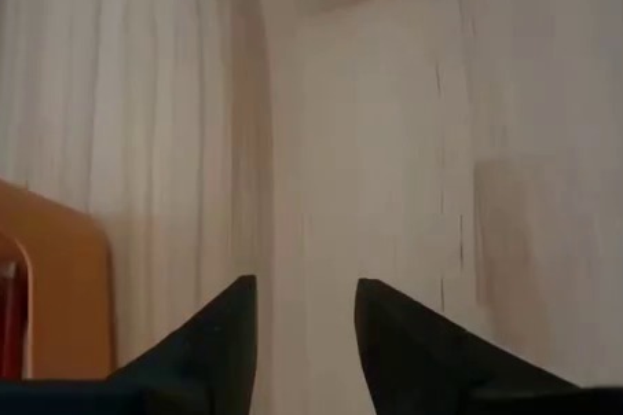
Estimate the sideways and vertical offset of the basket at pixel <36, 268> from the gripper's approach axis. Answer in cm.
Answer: You'd move 13.5 cm left and 4.7 cm down.
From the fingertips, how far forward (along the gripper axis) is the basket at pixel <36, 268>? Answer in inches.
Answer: Estimated 4.5 in.
